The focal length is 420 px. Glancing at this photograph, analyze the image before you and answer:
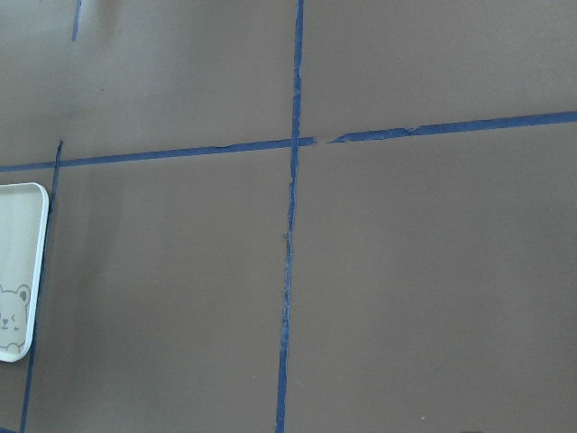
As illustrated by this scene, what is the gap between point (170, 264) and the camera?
0.531m

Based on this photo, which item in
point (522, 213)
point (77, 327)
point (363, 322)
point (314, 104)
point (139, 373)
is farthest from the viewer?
point (77, 327)

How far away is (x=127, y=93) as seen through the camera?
0.609 meters

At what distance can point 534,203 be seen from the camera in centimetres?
37.9

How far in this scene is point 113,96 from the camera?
0.620 m

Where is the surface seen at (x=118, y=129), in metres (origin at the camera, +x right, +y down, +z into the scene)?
(-0.248, -0.124, 0.604)

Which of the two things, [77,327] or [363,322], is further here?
[77,327]

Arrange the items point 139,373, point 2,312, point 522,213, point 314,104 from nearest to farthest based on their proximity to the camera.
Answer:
point 522,213, point 314,104, point 139,373, point 2,312

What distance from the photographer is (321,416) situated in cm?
42.5

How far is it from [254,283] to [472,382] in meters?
0.241

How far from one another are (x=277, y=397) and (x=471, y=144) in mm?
329

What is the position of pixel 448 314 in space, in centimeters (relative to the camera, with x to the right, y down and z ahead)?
(15.0, 9.4, 39.3)

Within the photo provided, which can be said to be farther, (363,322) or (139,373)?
(139,373)

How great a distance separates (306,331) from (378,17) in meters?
0.357

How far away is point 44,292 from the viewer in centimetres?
61.4

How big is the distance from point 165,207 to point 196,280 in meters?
0.110

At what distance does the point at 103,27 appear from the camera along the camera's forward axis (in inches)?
25.69

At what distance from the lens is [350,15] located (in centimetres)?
48.2

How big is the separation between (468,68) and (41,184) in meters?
0.626

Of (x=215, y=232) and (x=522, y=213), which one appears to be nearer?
(x=522, y=213)

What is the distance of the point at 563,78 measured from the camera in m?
0.385

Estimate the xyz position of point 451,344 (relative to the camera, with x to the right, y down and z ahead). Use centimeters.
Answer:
(15.1, 12.0, 38.8)

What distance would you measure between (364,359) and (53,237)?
0.489 meters
